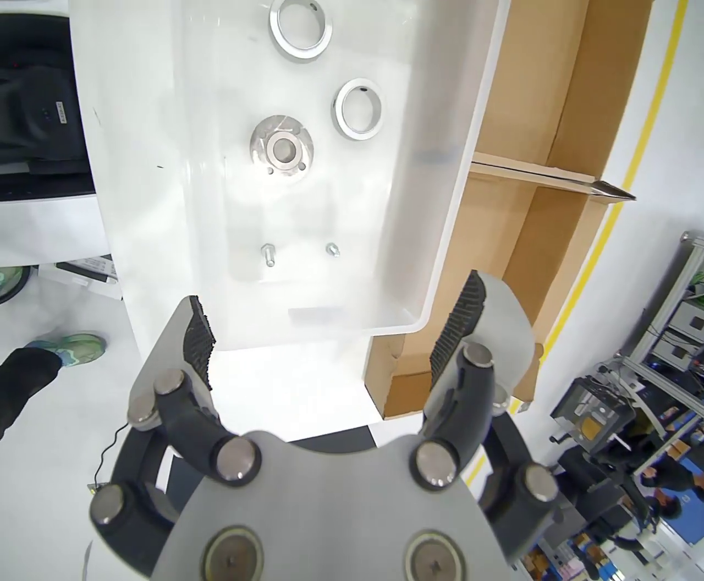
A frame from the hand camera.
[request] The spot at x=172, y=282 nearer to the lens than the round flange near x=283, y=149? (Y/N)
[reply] N
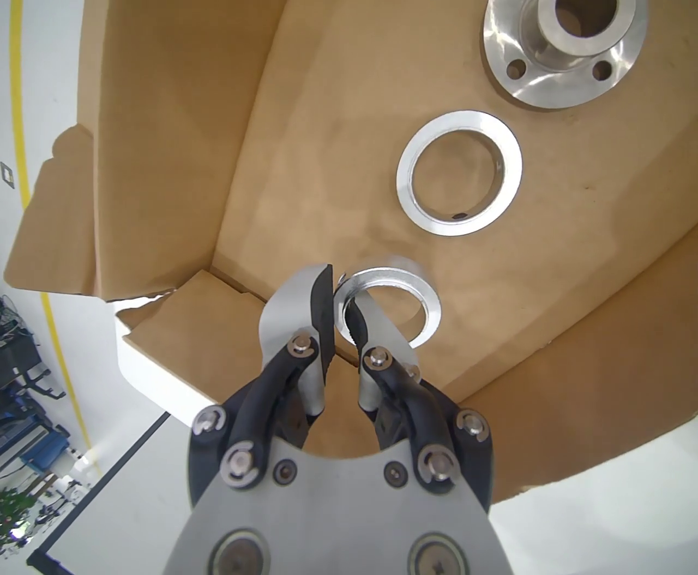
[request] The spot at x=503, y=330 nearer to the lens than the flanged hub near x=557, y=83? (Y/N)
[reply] N
